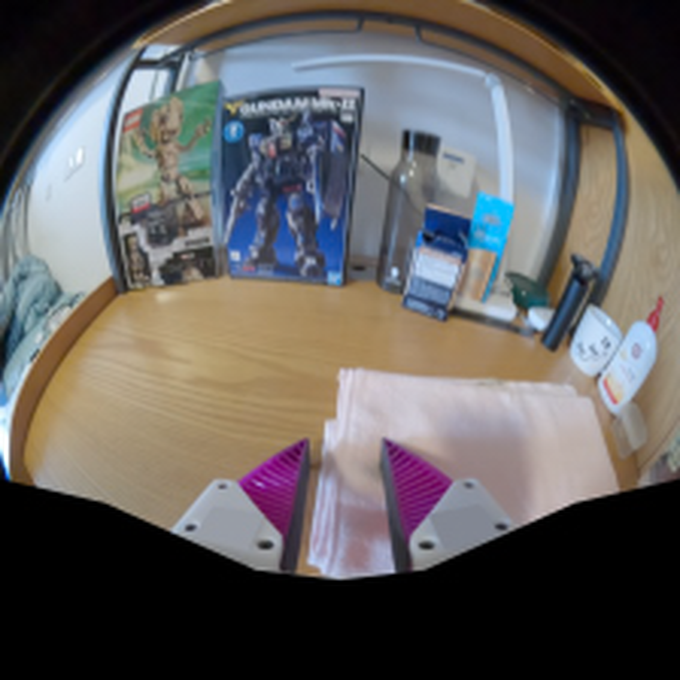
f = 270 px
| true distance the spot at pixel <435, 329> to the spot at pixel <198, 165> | 43.1 centimeters |
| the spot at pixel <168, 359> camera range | 26.1 centimeters |
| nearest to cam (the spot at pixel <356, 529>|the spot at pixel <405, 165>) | The spot at pixel <356, 529> |
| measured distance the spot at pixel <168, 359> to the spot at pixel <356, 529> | 26.3 centimeters |
